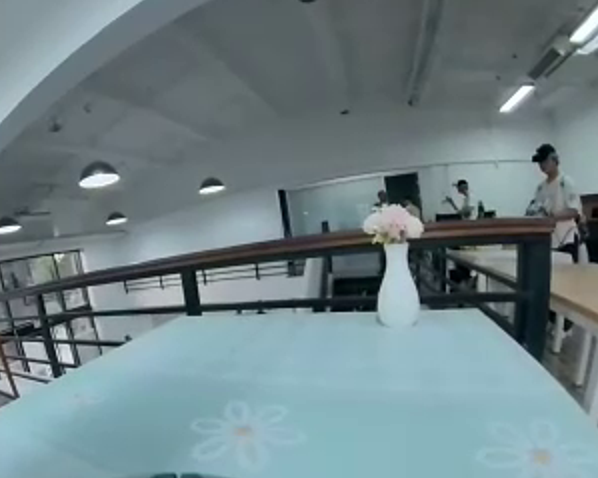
Which is more close to camera, the vase at (397, 279) or the cloth at (387, 399)?
[a] the vase [b] the cloth
-> [b] the cloth
How much is the distance from the cloth at (387, 399) to the vase at (397, 279)?
[a] 0.244 m [b] 0.384 m
-> [b] 0.384 m
Quick one: depth of the surface at (45, 425)?
[a] 0.314 m [b] 0.210 m [c] 0.472 m
-> [a] 0.314 m
Range to the surface at (319, 335)?
[a] 1.100 m [b] 0.758 m
-> [b] 0.758 m
Check the photo: how much farther is the surface at (329, 315) than the surface at (207, 439)?
[a] 0.373 m [b] 0.612 m
-> [b] 0.612 m
